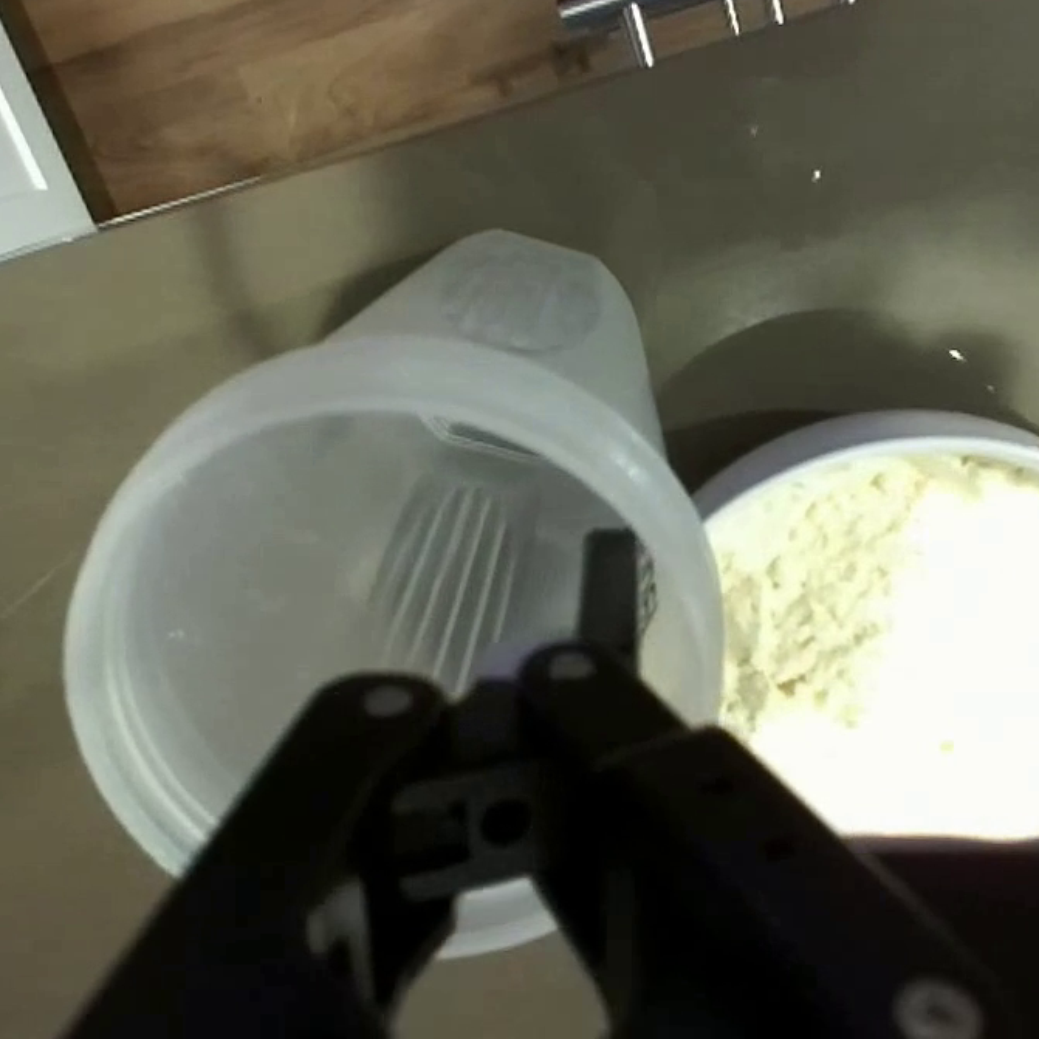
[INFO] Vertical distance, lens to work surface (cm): 32.2
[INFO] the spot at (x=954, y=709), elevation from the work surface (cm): 6.6
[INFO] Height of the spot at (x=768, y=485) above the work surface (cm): 6.6
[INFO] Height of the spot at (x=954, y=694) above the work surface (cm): 6.6
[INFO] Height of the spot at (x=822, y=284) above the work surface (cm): 0.0
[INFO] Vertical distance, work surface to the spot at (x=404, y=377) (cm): 18.0
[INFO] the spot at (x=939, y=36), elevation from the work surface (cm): 0.0
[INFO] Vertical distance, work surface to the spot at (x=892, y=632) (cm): 6.6
